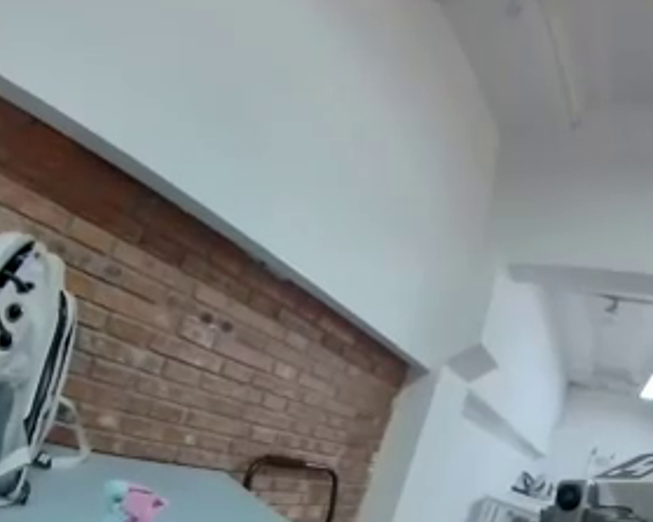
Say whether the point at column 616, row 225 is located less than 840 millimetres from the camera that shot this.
No.
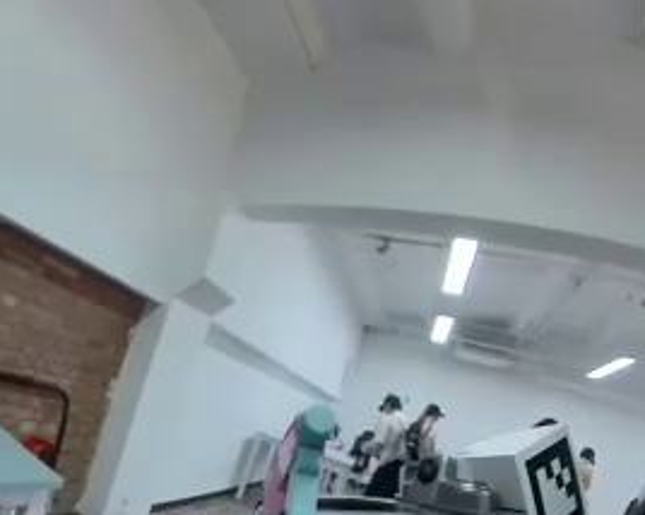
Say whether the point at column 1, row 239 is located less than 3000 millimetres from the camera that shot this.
Yes.
